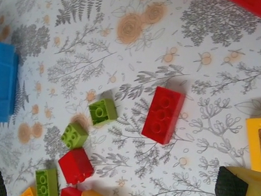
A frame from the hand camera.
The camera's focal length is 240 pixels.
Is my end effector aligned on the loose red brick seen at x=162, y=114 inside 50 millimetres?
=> no
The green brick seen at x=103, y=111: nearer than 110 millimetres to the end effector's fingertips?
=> no
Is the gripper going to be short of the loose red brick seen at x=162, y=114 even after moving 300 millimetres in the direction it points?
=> no
